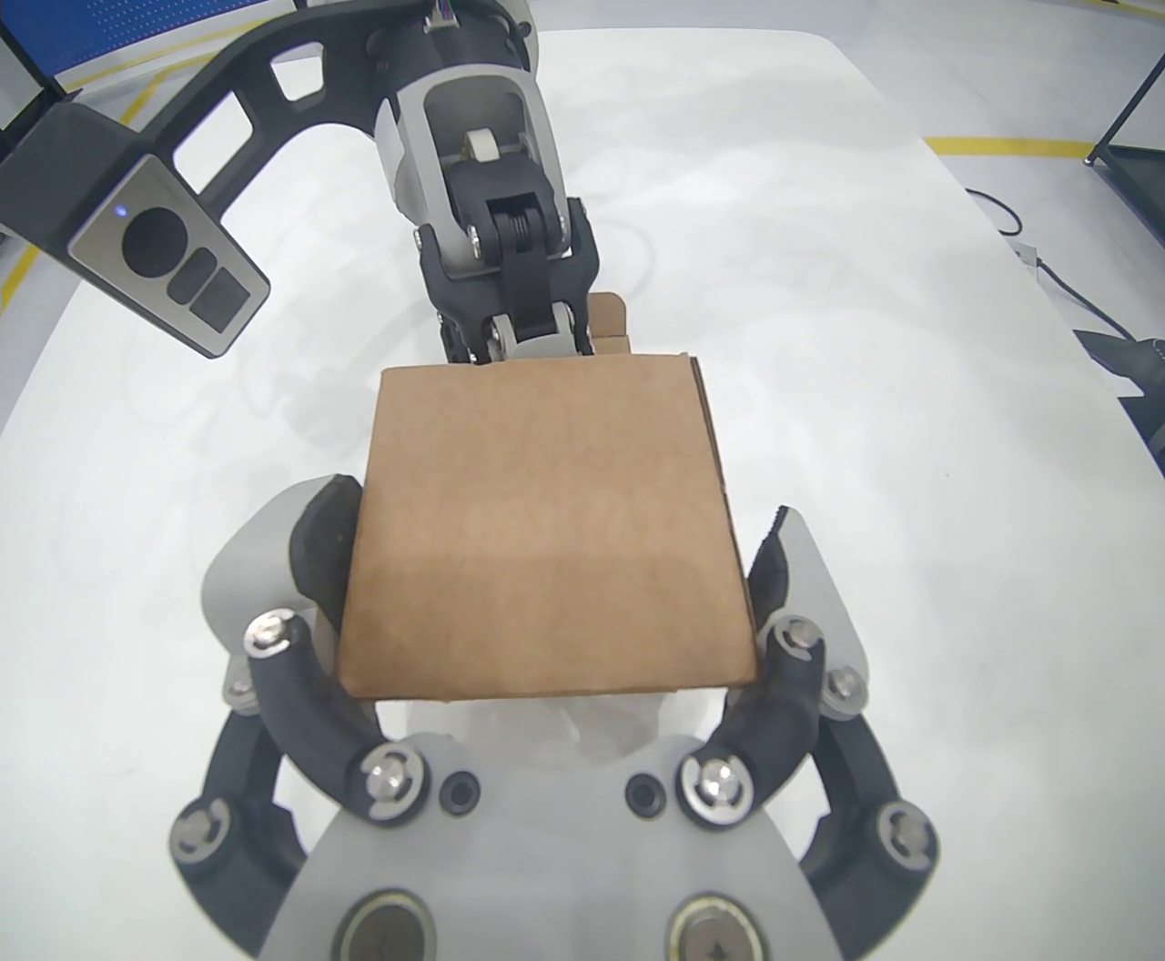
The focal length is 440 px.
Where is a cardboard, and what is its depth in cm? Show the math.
Pixel: (543, 535)
Opposite edges: (357, 535), (729, 518)
Apparent size = √((729 - 357)² + (535 - 518)²) = 372 px
Physical size ≈ 8.1 cm
Depth = focal length × physical size / apparent size = 440 × 8.1 / 372 = 9.6 cm
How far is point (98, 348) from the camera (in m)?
0.23
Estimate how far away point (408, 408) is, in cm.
11.0
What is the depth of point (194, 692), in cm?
15.5
